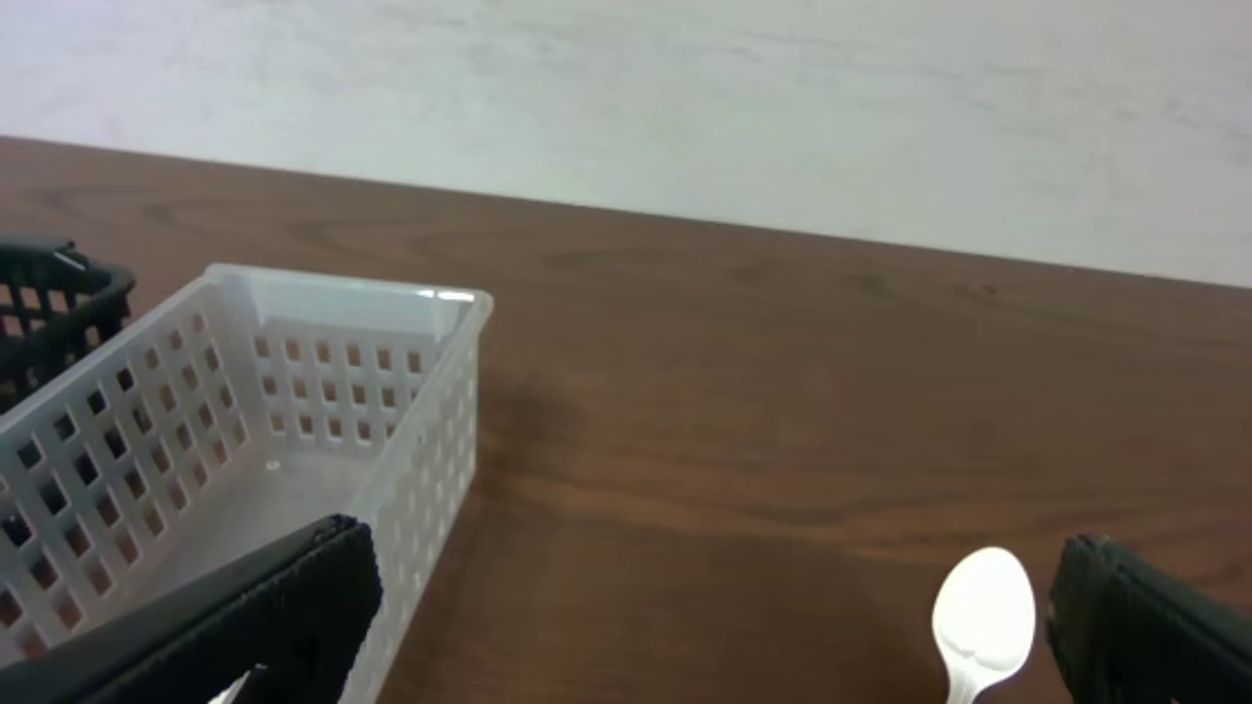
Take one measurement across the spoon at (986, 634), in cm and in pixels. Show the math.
Real span ≈ 3.8 cm
Endpoints: (936, 639), (1034, 630)
Span in pixels = √((1034 − 936)² + (639 − 630)²) = 98 px
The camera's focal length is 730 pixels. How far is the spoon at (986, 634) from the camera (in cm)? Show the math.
Depth = focal length × real span ÷ span in pixels = 730 × 3.8 ÷ 98 = 28.3 cm
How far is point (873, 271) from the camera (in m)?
0.573
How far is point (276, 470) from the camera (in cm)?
32.7
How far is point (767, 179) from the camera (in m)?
0.586
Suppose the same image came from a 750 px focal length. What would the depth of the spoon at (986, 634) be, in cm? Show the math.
Depth = focal length × real span ÷ span in pixels = 750 × 3.8 ÷ 98 = 29.1 cm
